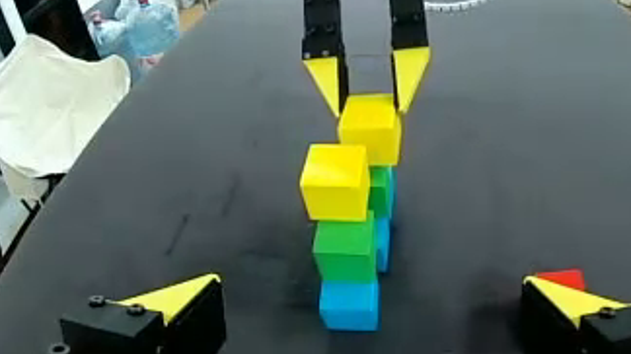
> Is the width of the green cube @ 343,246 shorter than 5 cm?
Yes.
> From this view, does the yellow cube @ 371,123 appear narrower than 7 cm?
Yes.
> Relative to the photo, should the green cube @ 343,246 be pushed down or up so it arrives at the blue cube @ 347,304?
Down.
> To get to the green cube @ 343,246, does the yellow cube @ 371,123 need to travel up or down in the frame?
Down.
